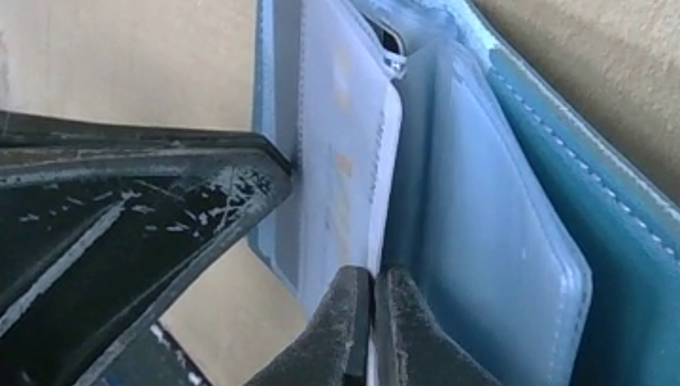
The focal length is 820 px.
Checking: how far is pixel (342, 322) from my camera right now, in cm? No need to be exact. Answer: 11 centimeters.
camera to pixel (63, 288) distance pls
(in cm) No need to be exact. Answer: 18 centimeters.
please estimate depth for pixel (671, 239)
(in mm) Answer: 101 millimeters.
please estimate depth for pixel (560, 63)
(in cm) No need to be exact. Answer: 14 centimeters.
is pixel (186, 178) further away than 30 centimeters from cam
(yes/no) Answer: No.
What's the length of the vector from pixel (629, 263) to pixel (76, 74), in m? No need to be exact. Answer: 0.30 meters.
